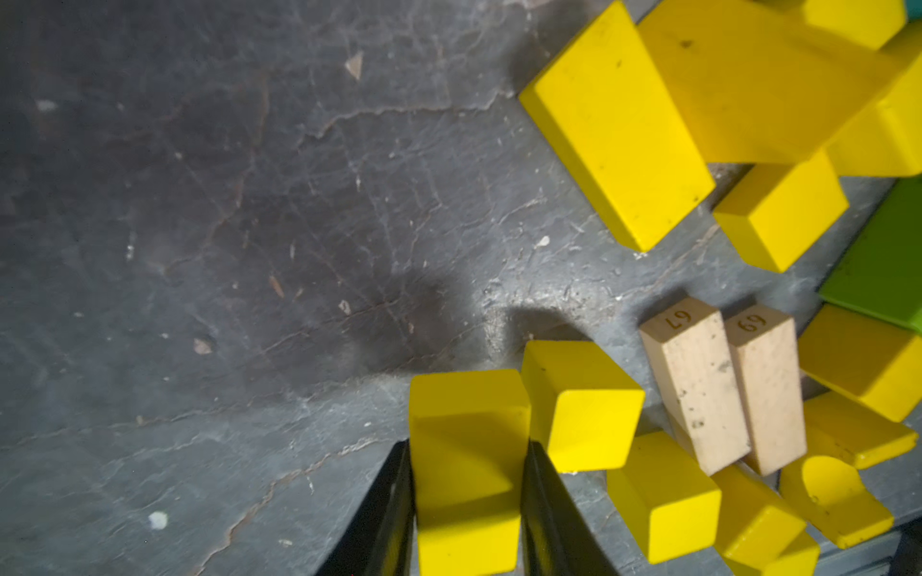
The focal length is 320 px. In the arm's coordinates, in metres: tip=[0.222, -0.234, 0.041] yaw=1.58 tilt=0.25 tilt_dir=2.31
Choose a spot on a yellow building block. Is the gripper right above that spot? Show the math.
Yellow building block: at (468, 399)
Where the gripper would land: (465, 461)
Error right in the image ~ -0.001 m
Error up in the image ~ 0.025 m
Image right, in the arm's axes = (cos(yaw), sin(yaw)) = (cos(1.58), sin(1.58)) = (-0.009, 1.000)
Image up, in the arm's axes = (-sin(yaw), cos(yaw)) = (-1.000, -0.009)
Move = error right * image right + error up * image up = -0.001 * (-0.009, 1.000) + 0.025 * (-1.000, -0.009) = (-0.025, -0.001) m
New position = tip + move = (0.222, -0.234) + (-0.025, -0.001) = (0.197, -0.235) m
Distance to move = sqrt((-0.025)**2 + (-0.001)**2) = 0.025 m
Lined up (within 0.02 m)? 0.025 >= 0.02, so no
